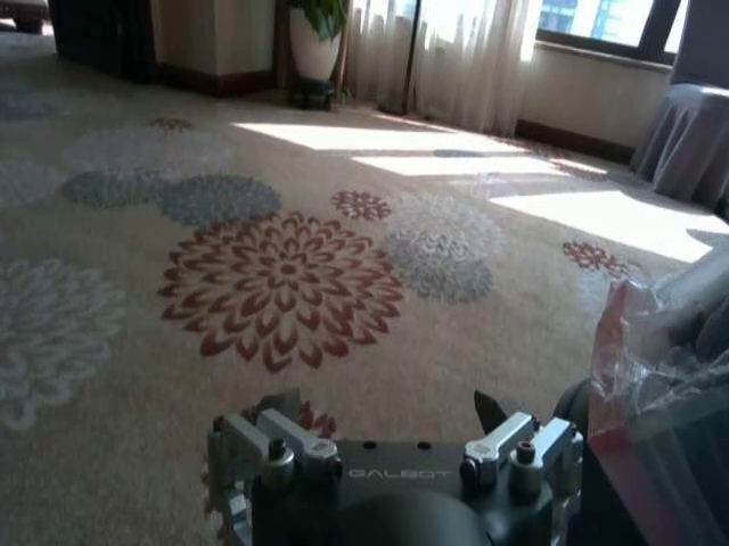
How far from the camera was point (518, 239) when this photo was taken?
1.26 m

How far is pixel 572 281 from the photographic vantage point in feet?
3.57

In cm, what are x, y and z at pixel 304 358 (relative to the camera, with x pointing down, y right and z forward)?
(11.7, -12.2, 69.4)

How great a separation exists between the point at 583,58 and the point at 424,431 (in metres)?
2.62

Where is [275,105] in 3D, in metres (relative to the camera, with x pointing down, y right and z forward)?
(-0.793, -0.588, 2.290)

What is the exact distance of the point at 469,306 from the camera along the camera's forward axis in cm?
90.8

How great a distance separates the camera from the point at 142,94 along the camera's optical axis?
6.585 feet

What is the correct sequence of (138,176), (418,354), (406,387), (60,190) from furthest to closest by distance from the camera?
(138,176) → (60,190) → (418,354) → (406,387)

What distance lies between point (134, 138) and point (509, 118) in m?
2.27

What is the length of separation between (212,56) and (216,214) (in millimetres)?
1453

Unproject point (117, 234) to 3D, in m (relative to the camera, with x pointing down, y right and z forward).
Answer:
(-0.077, -0.632, 0.922)

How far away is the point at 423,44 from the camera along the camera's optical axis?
8.561 ft

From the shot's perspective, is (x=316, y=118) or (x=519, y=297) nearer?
(x=519, y=297)

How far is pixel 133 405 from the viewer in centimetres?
56.6

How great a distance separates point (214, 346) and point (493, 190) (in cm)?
131.3

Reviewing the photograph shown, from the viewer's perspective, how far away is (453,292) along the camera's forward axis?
947mm

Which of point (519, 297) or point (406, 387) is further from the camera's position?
point (519, 297)

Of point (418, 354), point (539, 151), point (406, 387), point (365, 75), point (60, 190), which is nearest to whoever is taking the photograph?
point (406, 387)

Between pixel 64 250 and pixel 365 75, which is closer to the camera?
pixel 64 250

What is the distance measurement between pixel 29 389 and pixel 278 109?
185.5 cm

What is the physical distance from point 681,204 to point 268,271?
7.058 ft

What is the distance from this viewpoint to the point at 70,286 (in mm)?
749

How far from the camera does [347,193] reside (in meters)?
1.35
